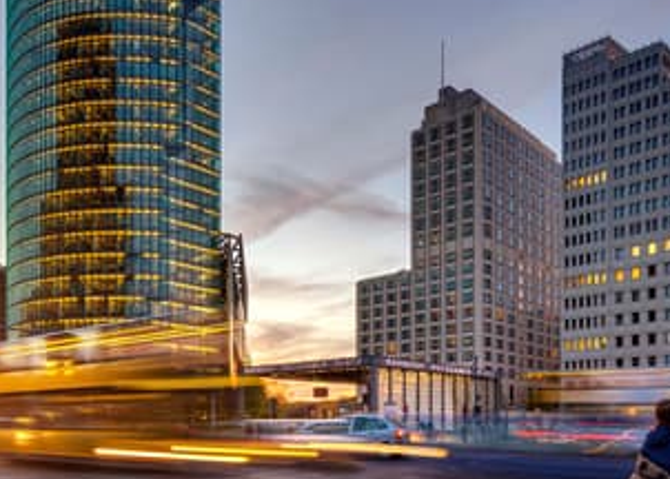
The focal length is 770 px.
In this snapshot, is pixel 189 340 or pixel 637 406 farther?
pixel 637 406

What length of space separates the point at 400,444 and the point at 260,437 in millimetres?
5633

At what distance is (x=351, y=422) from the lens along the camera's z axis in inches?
1263

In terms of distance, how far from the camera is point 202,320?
2201 cm

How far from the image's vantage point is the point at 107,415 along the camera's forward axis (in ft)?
77.1

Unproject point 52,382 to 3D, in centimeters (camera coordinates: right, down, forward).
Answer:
(-880, 454, 2499)

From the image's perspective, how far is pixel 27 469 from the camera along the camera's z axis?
26.1 meters

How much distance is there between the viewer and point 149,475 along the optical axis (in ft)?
74.4

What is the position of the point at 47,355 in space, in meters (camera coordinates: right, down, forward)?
(-9.00, 3.73, 25.20)

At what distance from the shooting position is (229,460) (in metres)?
27.4

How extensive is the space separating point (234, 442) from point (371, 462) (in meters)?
5.39

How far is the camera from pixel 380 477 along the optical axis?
21.4 metres

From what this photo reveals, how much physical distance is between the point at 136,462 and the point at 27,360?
5.09 meters

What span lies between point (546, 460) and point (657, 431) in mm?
25449

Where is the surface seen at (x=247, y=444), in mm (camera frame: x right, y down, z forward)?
(-3011, 7248, 27273)

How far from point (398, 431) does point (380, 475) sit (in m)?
10.3

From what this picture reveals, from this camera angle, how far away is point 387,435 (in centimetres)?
3092

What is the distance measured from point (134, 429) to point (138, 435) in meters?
0.24

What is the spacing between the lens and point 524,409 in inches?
1543

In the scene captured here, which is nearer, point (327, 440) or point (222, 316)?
point (222, 316)
